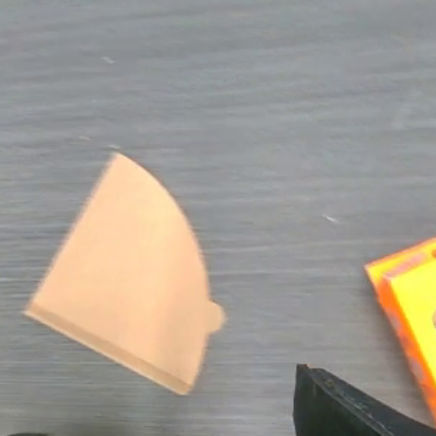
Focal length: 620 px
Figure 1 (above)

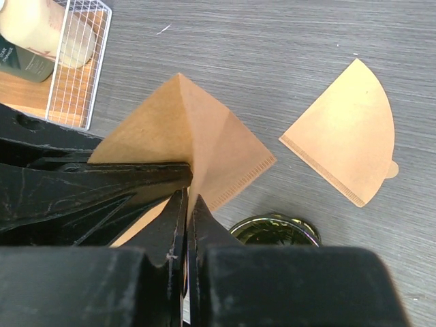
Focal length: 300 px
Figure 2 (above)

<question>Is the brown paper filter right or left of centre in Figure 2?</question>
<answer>right</answer>
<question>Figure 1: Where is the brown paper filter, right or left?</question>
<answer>left</answer>
